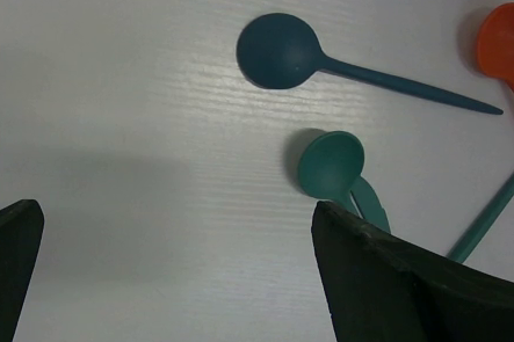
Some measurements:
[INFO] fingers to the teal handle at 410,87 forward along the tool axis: 11.9 centimeters.
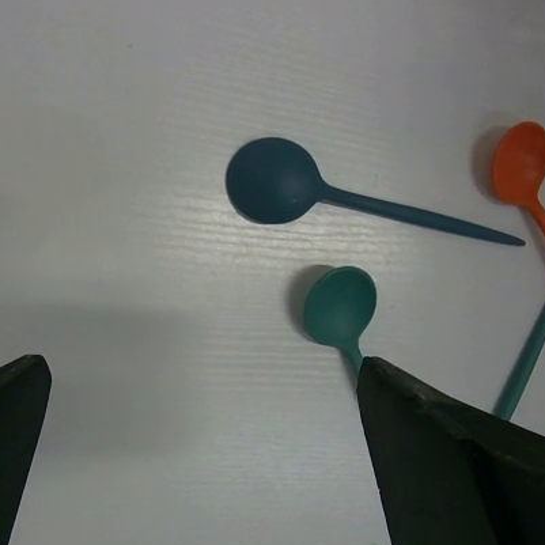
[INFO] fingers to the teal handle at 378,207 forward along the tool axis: 13.0 centimeters.
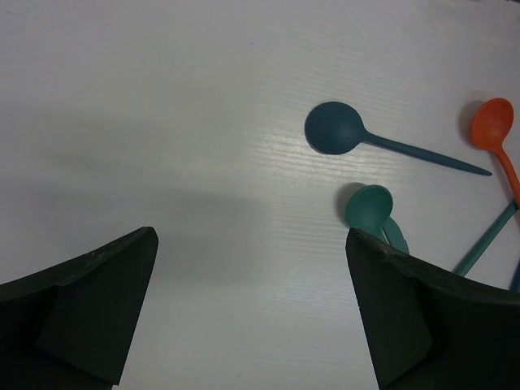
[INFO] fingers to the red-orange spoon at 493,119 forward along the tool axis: 13.6 centimeters.
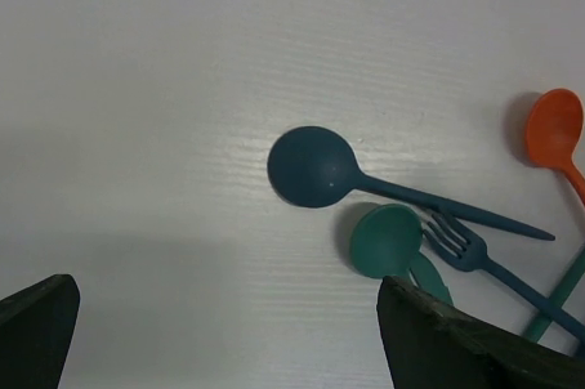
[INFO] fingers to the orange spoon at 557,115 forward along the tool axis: 14.1 centimeters.
